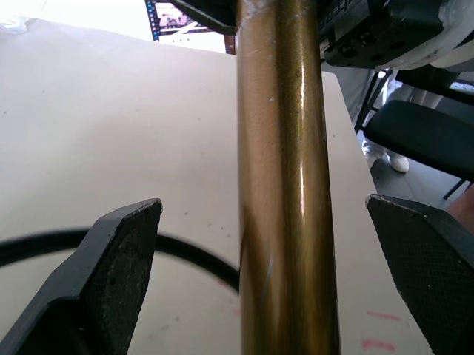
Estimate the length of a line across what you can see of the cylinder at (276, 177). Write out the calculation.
Physical size ≈ 2.7 cm
Endpoints: (238, 178), (328, 176)
Apparent size = √((328 - 238)² + (178 - 176)²) = 90 px
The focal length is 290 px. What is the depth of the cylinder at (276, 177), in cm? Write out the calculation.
Distance = focal length × physical size / apparent size = 290 × 2.7 / 90 = 8.7 cm
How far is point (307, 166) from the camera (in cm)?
8.5
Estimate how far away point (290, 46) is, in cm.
8.9
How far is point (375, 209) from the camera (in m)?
0.095
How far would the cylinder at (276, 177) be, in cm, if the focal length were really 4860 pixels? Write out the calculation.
Distance = focal length × physical size / apparent size = 4860 × 2.7 / 90 = 145.8 cm
